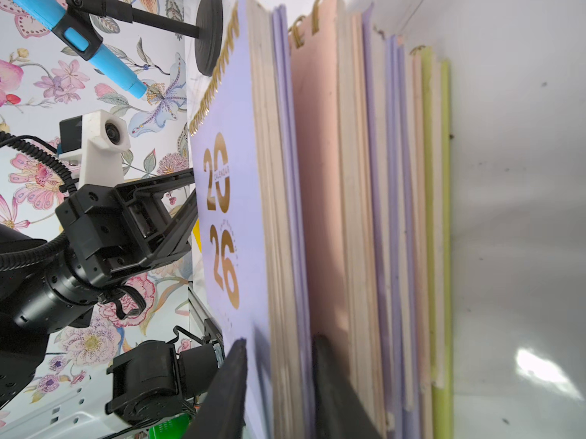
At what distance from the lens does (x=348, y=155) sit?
0.084 m

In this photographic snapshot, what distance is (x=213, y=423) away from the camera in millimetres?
60

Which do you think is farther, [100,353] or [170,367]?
[100,353]

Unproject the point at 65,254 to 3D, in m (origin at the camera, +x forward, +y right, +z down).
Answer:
(0.196, -0.184, 0.026)

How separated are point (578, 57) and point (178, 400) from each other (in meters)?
0.456

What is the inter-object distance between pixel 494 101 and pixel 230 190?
0.109 metres

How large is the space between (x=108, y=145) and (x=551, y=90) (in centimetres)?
28.0

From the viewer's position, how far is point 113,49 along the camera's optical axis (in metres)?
0.574

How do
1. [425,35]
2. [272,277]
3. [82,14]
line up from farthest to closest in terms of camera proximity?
[82,14], [425,35], [272,277]

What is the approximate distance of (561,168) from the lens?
9.1 cm

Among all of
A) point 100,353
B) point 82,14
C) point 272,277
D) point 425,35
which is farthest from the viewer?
point 100,353

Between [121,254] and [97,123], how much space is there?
10.9cm

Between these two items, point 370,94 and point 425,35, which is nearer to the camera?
point 370,94

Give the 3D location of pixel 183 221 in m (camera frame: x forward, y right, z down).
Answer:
(0.204, -0.090, 0.001)

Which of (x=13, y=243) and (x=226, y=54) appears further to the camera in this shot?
(x=13, y=243)

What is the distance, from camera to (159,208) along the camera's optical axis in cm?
21.3

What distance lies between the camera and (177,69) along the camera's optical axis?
65.0cm

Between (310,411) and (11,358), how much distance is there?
25.4cm

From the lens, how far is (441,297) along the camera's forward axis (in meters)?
0.119

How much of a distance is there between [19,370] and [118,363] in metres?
0.170

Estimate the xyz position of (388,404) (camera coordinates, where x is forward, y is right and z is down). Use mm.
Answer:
(100, 35, 64)

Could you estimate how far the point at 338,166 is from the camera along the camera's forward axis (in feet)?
0.271

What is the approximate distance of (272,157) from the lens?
2.91 inches
